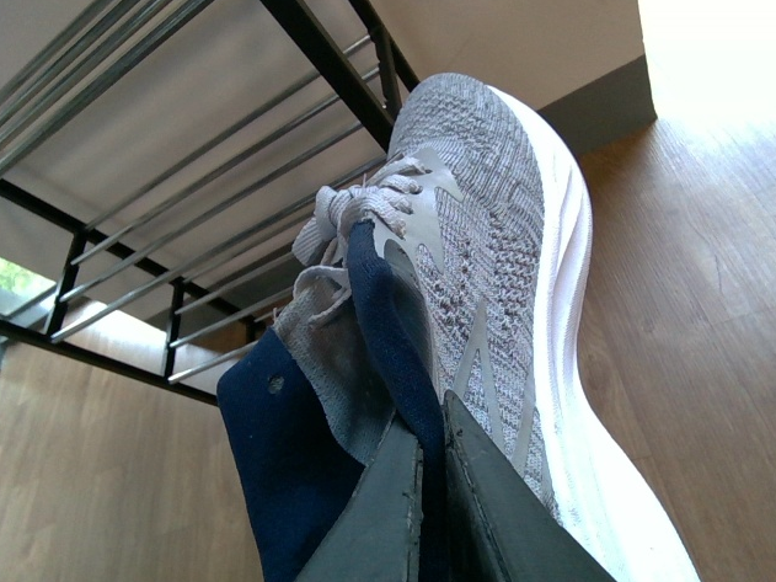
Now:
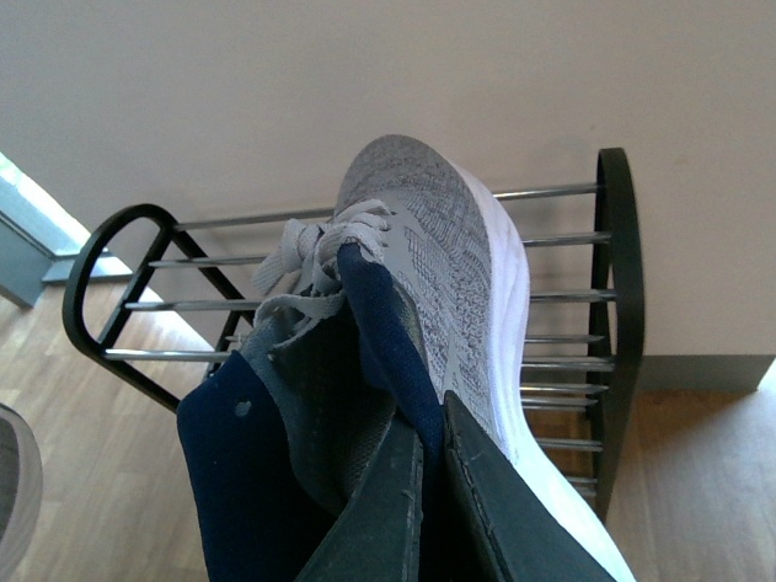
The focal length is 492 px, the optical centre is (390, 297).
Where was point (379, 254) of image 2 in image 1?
moved
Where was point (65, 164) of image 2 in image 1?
out of view
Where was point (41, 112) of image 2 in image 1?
out of view
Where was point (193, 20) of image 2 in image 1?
out of view
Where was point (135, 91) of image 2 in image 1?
out of view
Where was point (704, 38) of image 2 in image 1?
out of view
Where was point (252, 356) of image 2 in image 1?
moved
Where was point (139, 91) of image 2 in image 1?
out of view
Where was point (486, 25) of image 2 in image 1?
out of view
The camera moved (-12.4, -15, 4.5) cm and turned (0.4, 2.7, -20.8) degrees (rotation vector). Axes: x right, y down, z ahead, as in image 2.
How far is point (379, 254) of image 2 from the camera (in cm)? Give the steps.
Same point in image 1: it moved, so can't triangulate
Estimated depth ~ 11.5 cm
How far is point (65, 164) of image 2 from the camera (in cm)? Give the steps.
Same point in image 1: out of view, so can't triangulate
Estimated depth ~ 56.7 cm
